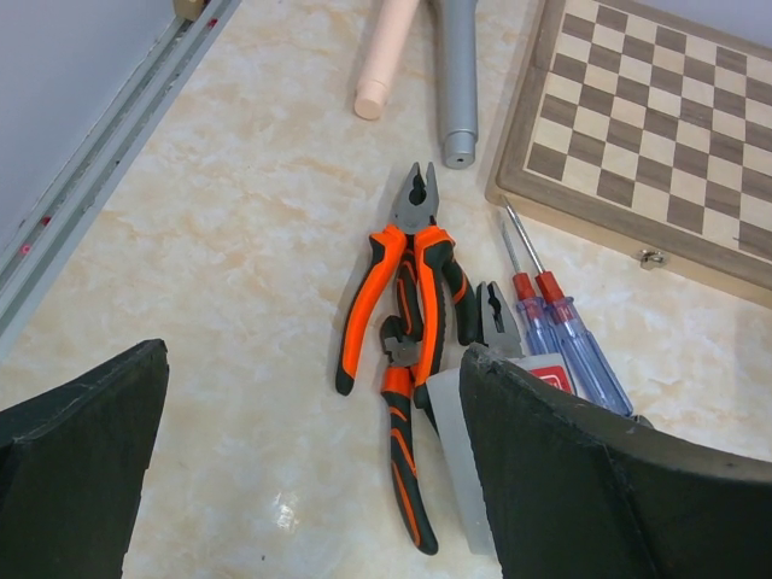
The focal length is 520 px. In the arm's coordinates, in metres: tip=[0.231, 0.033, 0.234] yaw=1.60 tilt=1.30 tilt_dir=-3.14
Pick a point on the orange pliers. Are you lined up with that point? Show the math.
Orange pliers: pixel (411, 234)
Where the gripper would land, going straight down: (275, 455)
Gap right in the image ≈ 0.096 m
Gap up in the image ≈ 0.156 m
Image right, in the arm's axes = (cos(yaw), sin(yaw)) = (cos(1.60), sin(1.60)) = (-0.029, 1.000)
Image up, in the arm's axes = (-sin(yaw), cos(yaw)) = (-1.000, -0.029)
Move = gap right × image right + gap up × image up = 0.096 × (-0.029, 1.000) + 0.156 × (-1.000, -0.029) = (-0.159, 0.091) m
New position = tip + move = (0.231, 0.033) + (-0.159, 0.091) = (0.072, 0.124) m
Length of the move = √((-0.159)² + 0.091²) = 0.183 m
Lined up (within 0.02 m)? 0.183 ≥ 0.02, so no
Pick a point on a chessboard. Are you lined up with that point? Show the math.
Chessboard: pixel (653, 157)
Where the gripper would land, going straight down: (275, 455)
Gap right in the image ≈ 0.321 m
Gap up in the image ≈ 0.251 m
Image right, in the arm's axes = (cos(yaw), sin(yaw)) = (cos(1.60), sin(1.60)) = (-0.029, 1.000)
Image up, in the arm's axes = (-sin(yaw), cos(yaw)) = (-1.000, -0.029)
Move = gap right × image right + gap up × image up = 0.321 × (-0.029, 1.000) + 0.251 × (-1.000, -0.029) = (-0.260, 0.314) m
New position = tip + move = (0.231, 0.033) + (-0.260, 0.314) = (-0.029, 0.347) m
Length of the move = √((-0.260)² + 0.314²) = 0.408 m
Lined up (within 0.02 m)? 0.408 ≥ 0.02, so no
